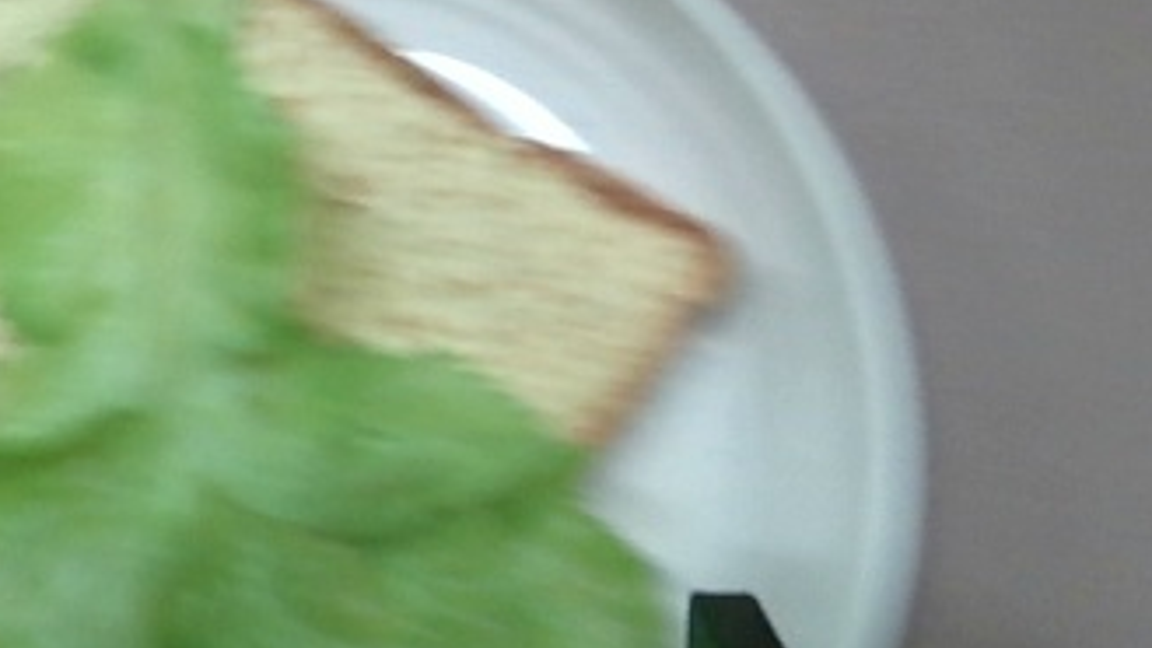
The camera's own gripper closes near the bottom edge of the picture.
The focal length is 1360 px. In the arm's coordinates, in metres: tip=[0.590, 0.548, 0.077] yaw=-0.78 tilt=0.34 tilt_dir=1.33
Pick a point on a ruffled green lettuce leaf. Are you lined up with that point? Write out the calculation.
Ruffled green lettuce leaf: pixel (260, 614)
Going straight down, the gripper lands at: (362, 575)
Offset right in the image ≈ -0.015 m
Offset up in the image ≈ -0.005 m
Image right, in the arm's axes = (cos(yaw), sin(yaw)) = (cos(-0.78), sin(-0.78)) = (0.711, -0.703)
Image up, in the arm's axes = (-sin(yaw), cos(yaw)) = (0.703, 0.711)
Move = offset right × image right + offset up × image up = -0.015 × (0.711, -0.703) + (-0.005) × (0.703, 0.711) = (-0.014, 0.007) m
Goal = tip + move = (0.590, 0.548) + (-0.014, 0.007) = (0.576, 0.555) m
Distance to move = √((-0.014)² + 0.007²) = 0.016 m
Lined up (within 0.02 m)? 0.016 < 0.02, so yes
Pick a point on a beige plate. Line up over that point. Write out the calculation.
Beige plate: pixel (807, 366)
Going straight down, the gripper lands at: (362, 575)
Offset right in the image ≈ 0.069 m
Offset up in the image ≈ 0.029 m
Image right, in the arm's axes = (cos(yaw), sin(yaw)) = (cos(-0.78), sin(-0.78)) = (0.711, -0.703)
Image up, in the arm's axes = (-sin(yaw), cos(yaw)) = (0.703, 0.711)
Move = offset right × image right + offset up × image up = 0.069 × (0.711, -0.703) + 0.029 × (0.703, 0.711) = (0.069, -0.028) m
Goal = tip + move = (0.590, 0.548) + (0.069, -0.028) = (0.659, 0.520) m
Distance to move = √(0.069² + (-0.028)²) = 0.074 m
Lined up before moving (within 0.02 m)? 0.074 ≥ 0.02, so no
